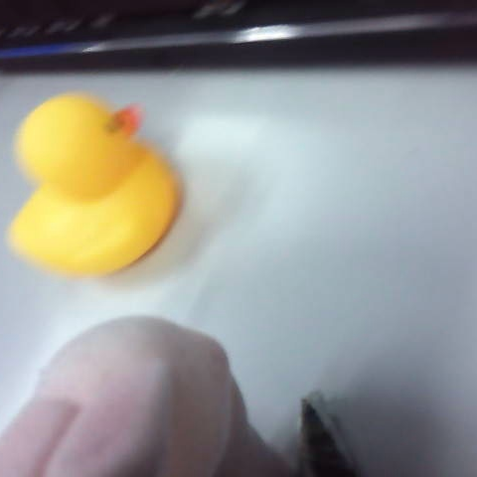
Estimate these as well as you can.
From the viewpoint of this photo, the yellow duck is 5 inches away.
